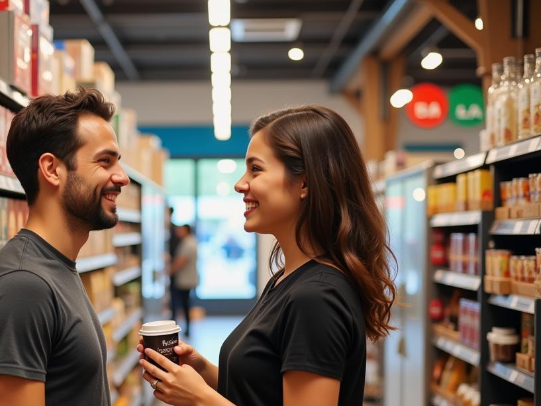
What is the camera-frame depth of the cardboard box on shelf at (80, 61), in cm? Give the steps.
Edges: (75, 39), (89, 83)
Real size parallel to the image plane ≈ 31.7 cm
Size in the image = √((89 - 75)² + (83 - 39)²) = 46 px
Focal length ≈ 750 px
Depth = focal length × real size / size in the image = 750 × 31.7 / 46 = 516.8 cm
